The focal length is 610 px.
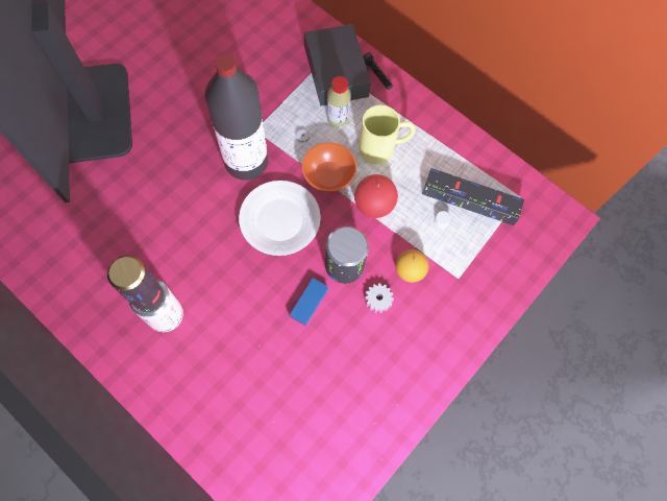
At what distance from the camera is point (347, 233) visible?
3.501 feet

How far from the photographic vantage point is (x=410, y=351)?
1111 millimetres

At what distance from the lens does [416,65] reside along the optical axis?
1.681m

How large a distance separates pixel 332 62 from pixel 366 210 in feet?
1.097

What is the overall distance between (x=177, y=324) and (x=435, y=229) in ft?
1.690

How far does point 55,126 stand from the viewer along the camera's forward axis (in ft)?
3.401

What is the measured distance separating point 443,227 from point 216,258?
43.8cm

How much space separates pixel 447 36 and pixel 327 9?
445mm

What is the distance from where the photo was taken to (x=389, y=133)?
1.231 m

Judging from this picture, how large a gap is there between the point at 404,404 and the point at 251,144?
534mm

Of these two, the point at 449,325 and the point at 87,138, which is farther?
the point at 87,138

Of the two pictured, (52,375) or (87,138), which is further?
(87,138)

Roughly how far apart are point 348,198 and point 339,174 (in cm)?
5.3

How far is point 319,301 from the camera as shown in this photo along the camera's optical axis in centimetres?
111.7

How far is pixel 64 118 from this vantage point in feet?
3.566

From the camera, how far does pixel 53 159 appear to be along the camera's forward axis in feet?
3.292

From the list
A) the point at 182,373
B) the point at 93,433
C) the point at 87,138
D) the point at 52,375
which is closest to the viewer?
the point at 93,433

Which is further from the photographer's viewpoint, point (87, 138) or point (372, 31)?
point (372, 31)

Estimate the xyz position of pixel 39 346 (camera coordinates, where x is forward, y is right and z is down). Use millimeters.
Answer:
(899, -430, 139)

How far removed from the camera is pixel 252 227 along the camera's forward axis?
46.21 inches

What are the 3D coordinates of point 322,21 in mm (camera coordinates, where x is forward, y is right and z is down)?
(1357, -24, -505)

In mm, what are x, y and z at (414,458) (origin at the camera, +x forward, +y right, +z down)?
(1858, 244, 629)

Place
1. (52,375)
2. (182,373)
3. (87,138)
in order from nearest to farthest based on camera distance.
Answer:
1. (52,375)
2. (182,373)
3. (87,138)
